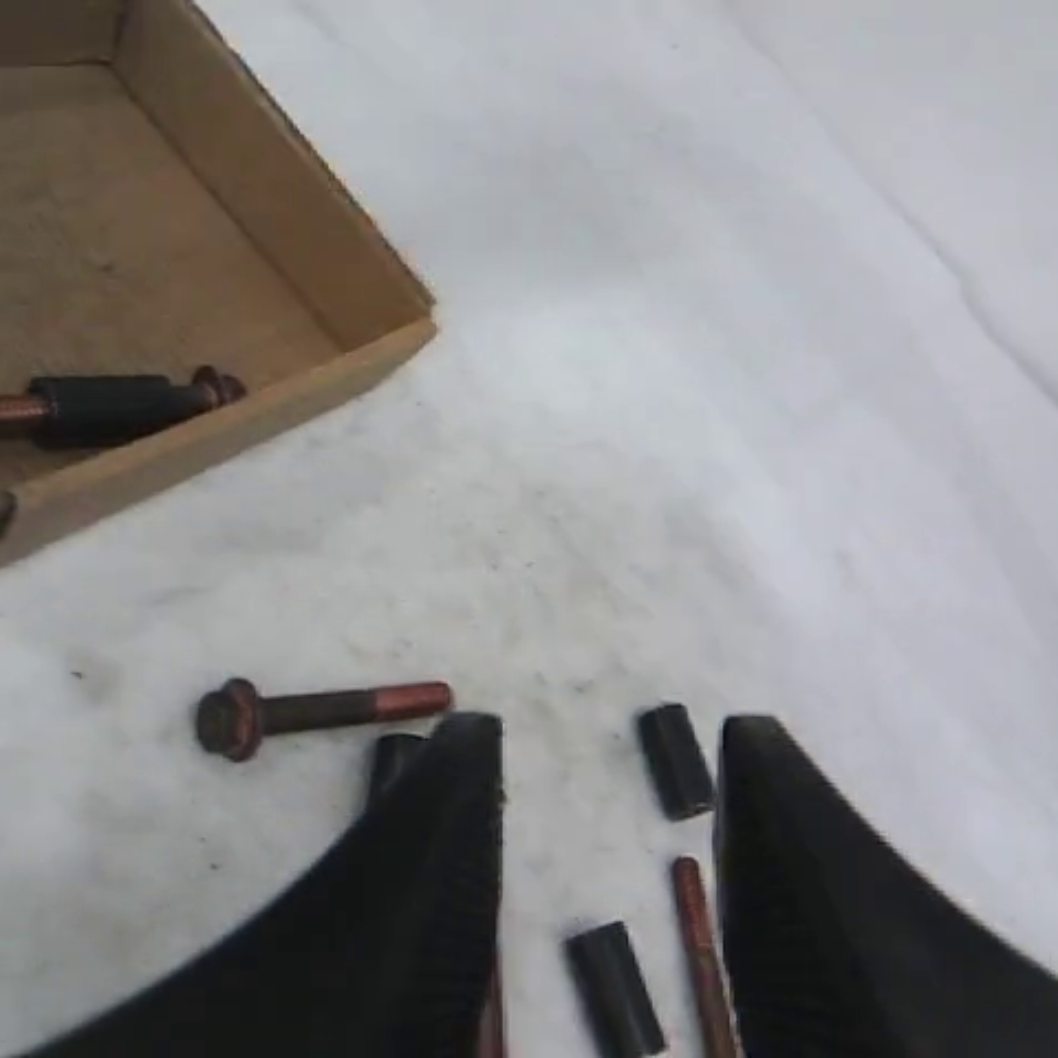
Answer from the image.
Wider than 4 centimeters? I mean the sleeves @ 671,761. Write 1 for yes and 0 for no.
0
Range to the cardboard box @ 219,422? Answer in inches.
10.8
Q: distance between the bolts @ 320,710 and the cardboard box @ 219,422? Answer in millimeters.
78
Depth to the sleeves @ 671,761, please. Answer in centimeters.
34.5
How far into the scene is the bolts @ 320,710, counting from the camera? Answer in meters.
0.282
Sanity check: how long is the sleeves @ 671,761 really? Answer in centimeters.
3.6
